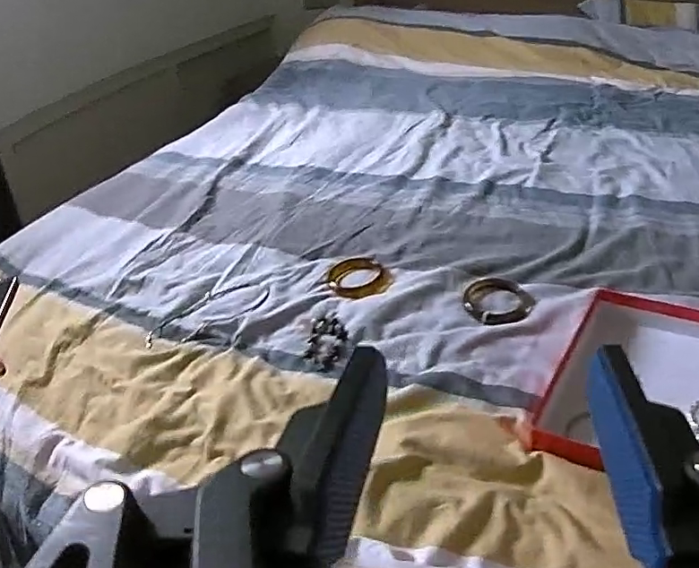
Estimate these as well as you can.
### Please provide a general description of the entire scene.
The photograph shows a bed covered with bedding in bands of yellow, white, grey and blue, with a pale wall to the left. Several pieces of jewellery, including smooth bangles and a beaded item, lie on the bedding near an open box with a red rim and a white interior. Part of a gripper extends into the foreground.

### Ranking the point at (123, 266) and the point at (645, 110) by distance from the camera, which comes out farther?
the point at (645, 110)

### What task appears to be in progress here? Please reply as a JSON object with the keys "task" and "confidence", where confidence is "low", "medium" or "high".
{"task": "sorting jewellery into or out of a box", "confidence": "medium"}

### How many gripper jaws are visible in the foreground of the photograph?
Two jaws

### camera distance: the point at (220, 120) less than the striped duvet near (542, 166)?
no

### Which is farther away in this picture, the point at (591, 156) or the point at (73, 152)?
the point at (73, 152)

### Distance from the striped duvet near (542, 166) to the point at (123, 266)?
711 millimeters

